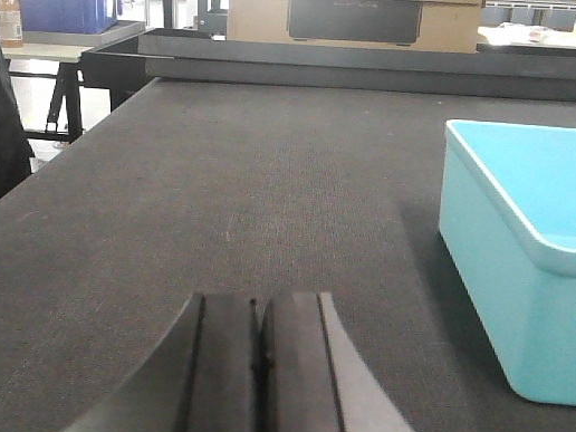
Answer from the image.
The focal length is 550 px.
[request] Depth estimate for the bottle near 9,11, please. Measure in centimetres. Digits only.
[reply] 131.0
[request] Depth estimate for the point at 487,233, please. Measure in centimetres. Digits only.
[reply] 35.6
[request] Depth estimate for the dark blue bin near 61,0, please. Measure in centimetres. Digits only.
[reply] 137.6
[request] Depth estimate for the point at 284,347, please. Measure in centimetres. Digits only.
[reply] 8.9
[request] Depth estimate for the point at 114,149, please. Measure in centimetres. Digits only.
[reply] 63.4
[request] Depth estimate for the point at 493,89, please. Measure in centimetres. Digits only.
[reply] 97.2
